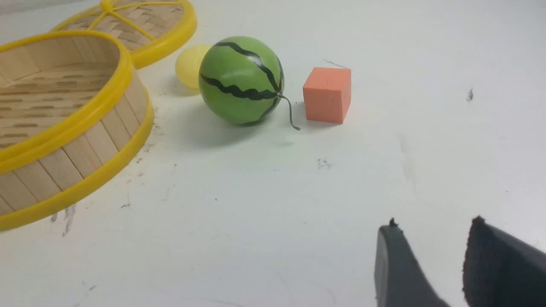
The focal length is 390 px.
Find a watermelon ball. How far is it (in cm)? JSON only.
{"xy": [241, 81], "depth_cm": 31.8}
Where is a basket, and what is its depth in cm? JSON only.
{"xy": [85, 162], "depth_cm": 31.6}
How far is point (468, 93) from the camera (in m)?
0.350
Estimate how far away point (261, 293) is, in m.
0.239
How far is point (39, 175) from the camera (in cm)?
29.5
